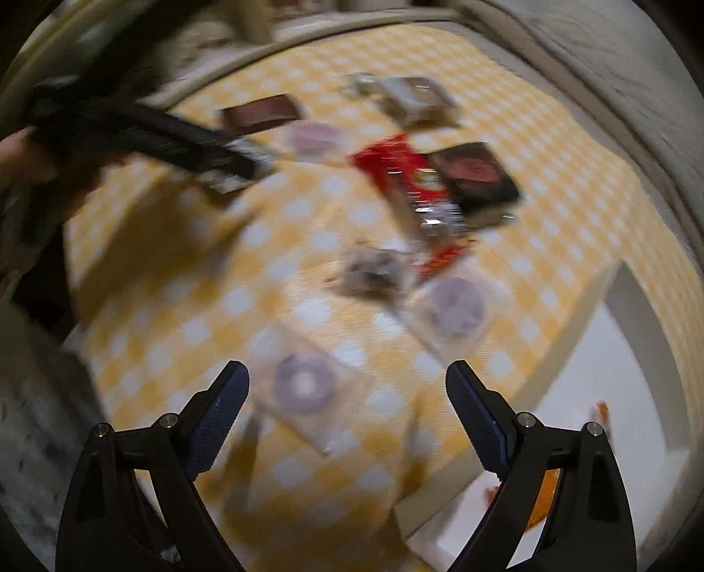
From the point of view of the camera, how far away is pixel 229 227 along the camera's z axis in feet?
0.657

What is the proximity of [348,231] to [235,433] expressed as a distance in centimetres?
16.6

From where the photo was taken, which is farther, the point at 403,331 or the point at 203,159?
the point at 403,331

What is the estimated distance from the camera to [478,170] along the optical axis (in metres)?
0.192

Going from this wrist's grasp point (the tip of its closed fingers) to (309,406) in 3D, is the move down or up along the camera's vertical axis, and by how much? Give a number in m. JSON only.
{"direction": "down", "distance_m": 0.039}

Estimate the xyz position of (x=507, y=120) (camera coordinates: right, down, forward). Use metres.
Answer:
(0.211, -0.220, 0.260)

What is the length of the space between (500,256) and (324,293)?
143mm

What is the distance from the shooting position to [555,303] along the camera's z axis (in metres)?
0.175

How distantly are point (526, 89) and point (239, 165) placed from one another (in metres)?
0.480

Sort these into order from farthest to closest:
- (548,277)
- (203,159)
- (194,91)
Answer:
(194,91) → (548,277) → (203,159)

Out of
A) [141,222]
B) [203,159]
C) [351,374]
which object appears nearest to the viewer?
[203,159]

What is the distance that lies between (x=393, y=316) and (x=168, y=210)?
0.726ft

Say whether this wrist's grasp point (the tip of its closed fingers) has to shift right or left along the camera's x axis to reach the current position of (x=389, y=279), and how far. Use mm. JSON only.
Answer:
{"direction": "right", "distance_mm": 26}

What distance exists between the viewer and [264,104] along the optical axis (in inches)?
9.42

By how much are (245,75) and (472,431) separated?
433 millimetres

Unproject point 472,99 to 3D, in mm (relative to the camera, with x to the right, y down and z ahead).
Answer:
(170, -256, 273)

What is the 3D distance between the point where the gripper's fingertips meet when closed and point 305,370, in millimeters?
48

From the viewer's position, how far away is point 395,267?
0.576 ft

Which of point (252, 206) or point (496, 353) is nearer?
point (496, 353)

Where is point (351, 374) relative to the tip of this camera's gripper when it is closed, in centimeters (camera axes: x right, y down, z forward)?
(0.1, 1.8, 3.4)

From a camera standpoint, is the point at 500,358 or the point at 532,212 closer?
the point at 500,358

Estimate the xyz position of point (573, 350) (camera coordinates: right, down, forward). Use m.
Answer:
(0.184, 0.051, 0.158)

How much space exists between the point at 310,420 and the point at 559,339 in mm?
196

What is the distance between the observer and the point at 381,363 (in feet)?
0.542

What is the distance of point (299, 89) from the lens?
0.260 m

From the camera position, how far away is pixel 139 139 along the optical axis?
0.084 metres

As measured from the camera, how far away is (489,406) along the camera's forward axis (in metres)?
0.077
